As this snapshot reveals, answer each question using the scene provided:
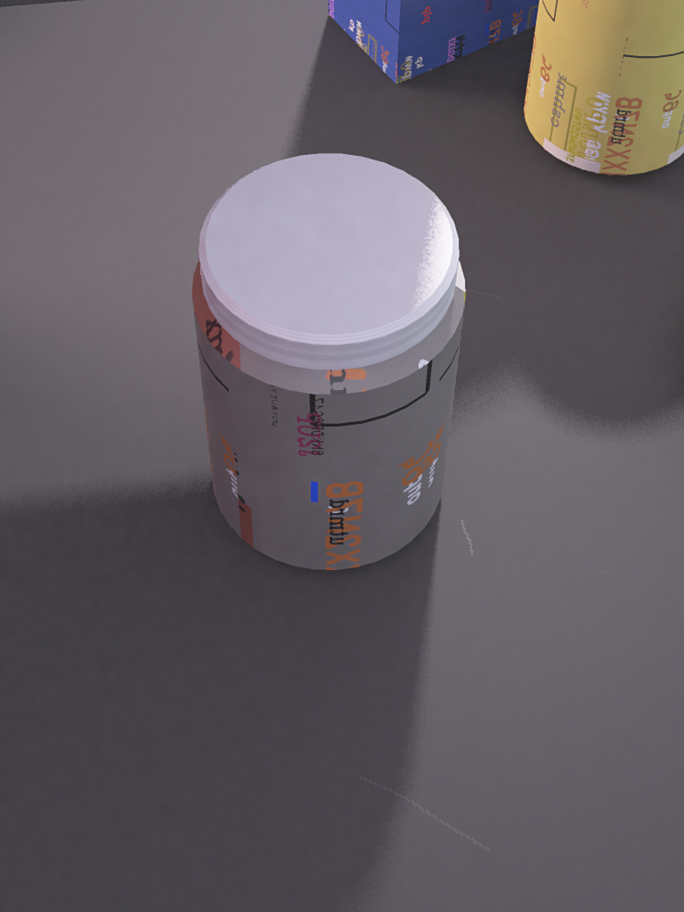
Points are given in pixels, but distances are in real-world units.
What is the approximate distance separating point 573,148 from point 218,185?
14.6 cm

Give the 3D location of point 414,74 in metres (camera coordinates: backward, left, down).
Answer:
(-0.644, -0.032, -0.167)

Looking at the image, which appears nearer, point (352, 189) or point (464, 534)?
point (352, 189)

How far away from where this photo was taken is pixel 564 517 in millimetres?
513

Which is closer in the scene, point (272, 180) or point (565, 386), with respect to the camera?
point (272, 180)

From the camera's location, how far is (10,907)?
0.432m

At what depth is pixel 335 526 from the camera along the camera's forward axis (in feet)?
1.545

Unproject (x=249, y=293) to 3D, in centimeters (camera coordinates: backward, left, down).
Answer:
(-40.9, 2.6, -4.5)

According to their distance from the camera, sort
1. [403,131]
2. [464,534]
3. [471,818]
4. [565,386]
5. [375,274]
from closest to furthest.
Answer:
[375,274], [471,818], [464,534], [565,386], [403,131]

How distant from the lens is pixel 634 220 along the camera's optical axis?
597mm

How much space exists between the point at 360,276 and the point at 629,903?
0.201 metres

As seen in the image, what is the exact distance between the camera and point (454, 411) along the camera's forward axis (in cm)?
54.0

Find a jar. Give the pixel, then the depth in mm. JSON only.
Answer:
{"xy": [328, 356], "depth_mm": 406}

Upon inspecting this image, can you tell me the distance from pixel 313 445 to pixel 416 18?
0.261m

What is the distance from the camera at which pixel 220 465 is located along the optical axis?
0.478 meters

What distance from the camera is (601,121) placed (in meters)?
0.582

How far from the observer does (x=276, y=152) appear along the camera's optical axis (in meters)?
0.617

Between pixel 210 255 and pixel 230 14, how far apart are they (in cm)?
29.0
